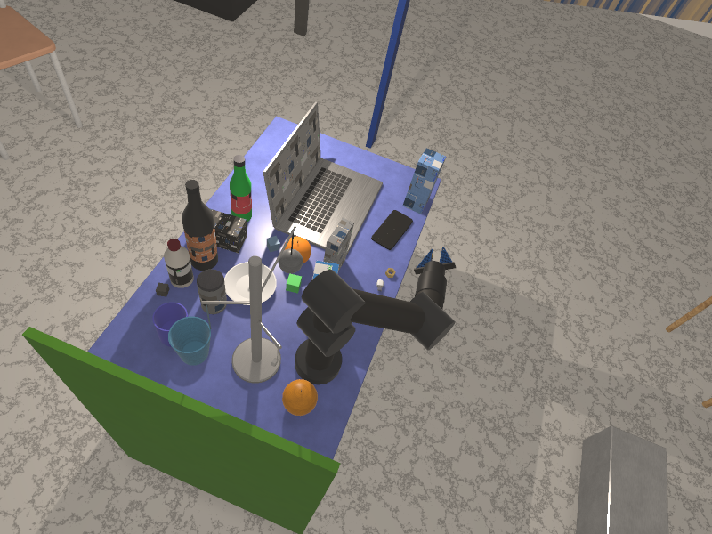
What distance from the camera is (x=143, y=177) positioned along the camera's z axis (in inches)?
95.78

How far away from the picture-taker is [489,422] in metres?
1.987

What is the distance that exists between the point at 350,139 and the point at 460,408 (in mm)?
1651

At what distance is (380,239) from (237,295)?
46.8 cm

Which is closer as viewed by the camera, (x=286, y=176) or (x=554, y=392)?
(x=286, y=176)

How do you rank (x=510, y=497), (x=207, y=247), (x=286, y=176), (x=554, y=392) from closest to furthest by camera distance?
(x=207, y=247), (x=286, y=176), (x=510, y=497), (x=554, y=392)

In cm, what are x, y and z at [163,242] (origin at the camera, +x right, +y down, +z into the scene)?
(-88.8, -11.3, 223.1)

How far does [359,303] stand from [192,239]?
52.2cm

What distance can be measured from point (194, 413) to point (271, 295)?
1.456 feet

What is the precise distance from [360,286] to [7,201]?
6.055ft

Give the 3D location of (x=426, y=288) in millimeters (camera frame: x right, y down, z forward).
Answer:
(166, 51, 1138)

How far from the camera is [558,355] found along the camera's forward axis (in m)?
2.224

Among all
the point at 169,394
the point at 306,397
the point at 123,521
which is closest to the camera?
the point at 169,394

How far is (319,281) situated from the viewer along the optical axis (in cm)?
96.8

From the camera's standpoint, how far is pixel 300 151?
4.837 feet

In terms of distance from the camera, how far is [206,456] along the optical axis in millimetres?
1198

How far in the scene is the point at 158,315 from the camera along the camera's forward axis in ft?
3.884

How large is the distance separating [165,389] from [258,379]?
28.7 centimetres

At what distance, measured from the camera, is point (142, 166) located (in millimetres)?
2472

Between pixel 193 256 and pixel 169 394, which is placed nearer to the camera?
pixel 169 394

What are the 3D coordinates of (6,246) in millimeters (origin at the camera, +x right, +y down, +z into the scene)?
(-1508, -86, 2091)

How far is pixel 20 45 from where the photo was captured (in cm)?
215.5

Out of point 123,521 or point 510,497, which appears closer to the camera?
point 123,521
